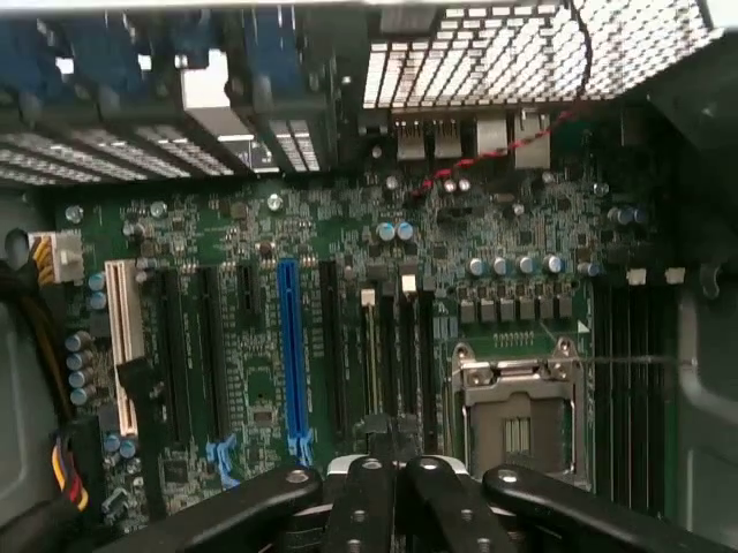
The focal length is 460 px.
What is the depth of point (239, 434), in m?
0.24
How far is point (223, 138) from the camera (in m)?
0.16
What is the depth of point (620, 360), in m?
0.24
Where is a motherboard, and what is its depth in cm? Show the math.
Pixel: (291, 311)
Edge pixels: (67, 362), (592, 328)
Span in pixels = √((592 - 67)² + (362 - 328)²) = 526 px
Actual span ≈ 27.1 cm
Distance from the camera = focal length · actual span / span in pixels = 460 · 27.1 / 526 = 23.7 cm
